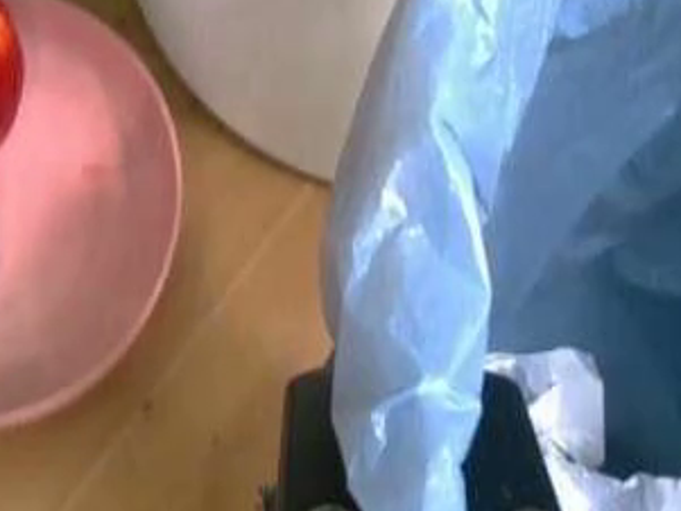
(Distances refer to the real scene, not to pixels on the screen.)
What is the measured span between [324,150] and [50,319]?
182mm

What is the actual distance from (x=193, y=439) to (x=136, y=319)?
0.061 metres

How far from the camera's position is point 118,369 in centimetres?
42.0

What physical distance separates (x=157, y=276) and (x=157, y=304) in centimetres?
2.7

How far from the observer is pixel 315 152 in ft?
1.559

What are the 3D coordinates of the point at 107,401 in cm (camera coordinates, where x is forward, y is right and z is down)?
(41.2, -13.3, 6.2)

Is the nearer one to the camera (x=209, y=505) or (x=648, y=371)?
(x=648, y=371)

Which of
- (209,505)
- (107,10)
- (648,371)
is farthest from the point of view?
(107,10)

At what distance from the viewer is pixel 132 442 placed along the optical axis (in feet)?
1.337

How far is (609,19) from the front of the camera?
0.184 meters

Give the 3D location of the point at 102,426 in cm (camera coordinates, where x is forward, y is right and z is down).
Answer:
(40.6, -13.4, 7.2)

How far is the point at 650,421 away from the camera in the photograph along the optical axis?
0.882 feet

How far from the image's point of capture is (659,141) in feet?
0.700

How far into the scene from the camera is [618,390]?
0.886 ft

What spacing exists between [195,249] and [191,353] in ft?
0.173

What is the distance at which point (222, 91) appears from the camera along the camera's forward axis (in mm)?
471

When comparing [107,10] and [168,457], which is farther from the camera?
[107,10]
